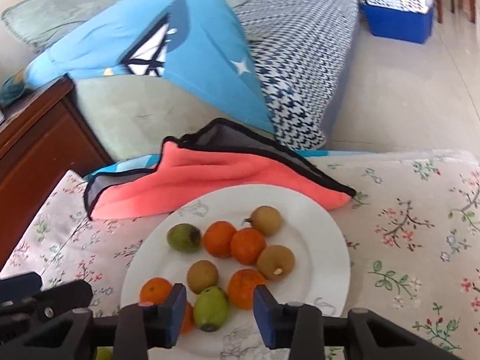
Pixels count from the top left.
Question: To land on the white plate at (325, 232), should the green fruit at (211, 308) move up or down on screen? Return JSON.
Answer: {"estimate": "up"}

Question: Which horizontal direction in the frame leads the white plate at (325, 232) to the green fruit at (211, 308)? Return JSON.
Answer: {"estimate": "left"}

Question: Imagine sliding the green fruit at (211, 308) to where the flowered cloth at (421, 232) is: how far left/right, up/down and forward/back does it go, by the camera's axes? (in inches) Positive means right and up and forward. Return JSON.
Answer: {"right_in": 7.2, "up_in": 2.2, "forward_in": 0.0}

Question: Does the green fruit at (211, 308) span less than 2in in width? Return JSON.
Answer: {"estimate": true}

